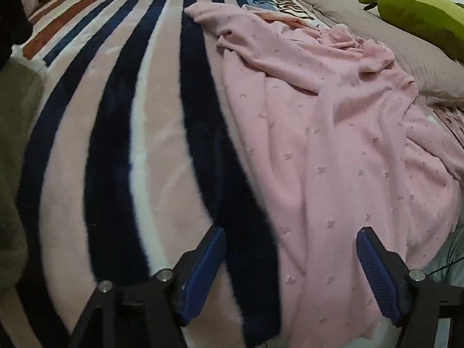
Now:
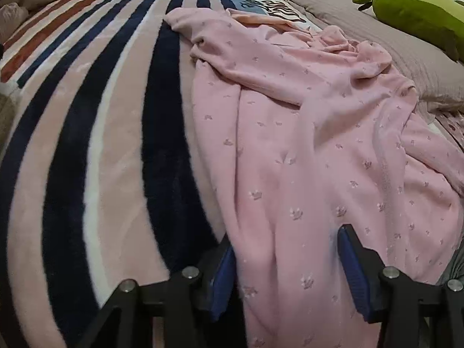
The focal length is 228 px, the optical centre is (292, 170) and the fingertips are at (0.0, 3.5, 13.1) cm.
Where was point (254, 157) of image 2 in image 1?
[284, 128]
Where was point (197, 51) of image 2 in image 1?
[224, 42]
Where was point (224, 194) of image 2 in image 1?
[260, 154]
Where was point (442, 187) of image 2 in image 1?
[437, 167]
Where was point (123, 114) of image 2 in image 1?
[162, 91]
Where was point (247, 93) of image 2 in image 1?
[271, 80]
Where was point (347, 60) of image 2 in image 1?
[354, 56]
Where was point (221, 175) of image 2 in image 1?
[257, 140]
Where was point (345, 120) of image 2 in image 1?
[355, 106]
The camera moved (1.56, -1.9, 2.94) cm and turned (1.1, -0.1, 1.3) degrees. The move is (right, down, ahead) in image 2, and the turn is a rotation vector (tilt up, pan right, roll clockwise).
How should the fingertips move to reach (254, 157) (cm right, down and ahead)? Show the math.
Same point in image 1: (284, 128)
Lens distortion: small
Without the rotation = (284, 128) rotated by (-1.1, 0.1, -1.3) degrees = (284, 133)
Disparity in x = 284 - 254 = 30 px
Pixels from centre = 284 - 292 = -8 px
Depth = (focal length * move right - pixels from centre * move ahead) / disparity = (228 * 1.56 - (-8) * 2.94) / 30 = (355.68 - (-23.52)) / 30 = 379.2 / 30 = 12.6 cm
Right of the camera = (x - centre x) * depth / focal length = (254 - 292) * 12.6 / 228 = -2.1 cm
Down from the camera = (y - centre y) * depth / focal length = (157 - 170) * 12.6 / 228 = -0.7 cm
From the fingertips = (right, down, depth) - fingertips = (-2.1, -0.7, 12.6) - (0.0, 3.5, 13.1) = (-2.1, -4.2, -0.5) cm
Between the fingers? no
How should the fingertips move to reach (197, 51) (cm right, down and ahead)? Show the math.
Same point in image 1: (224, 42)
Lens distortion: too large to triangulate
Depth ≈ 19.2 cm
Right of the camera ≈ -9.5 cm
Down from the camera ≈ -12.0 cm
From the fingertips = (right, down, depth) - fingertips = (-9.5, -12.0, 19.2) - (0.0, 3.5, 13.1) = (-9.5, -15.5, 6.1) cm
Between the fingers? no
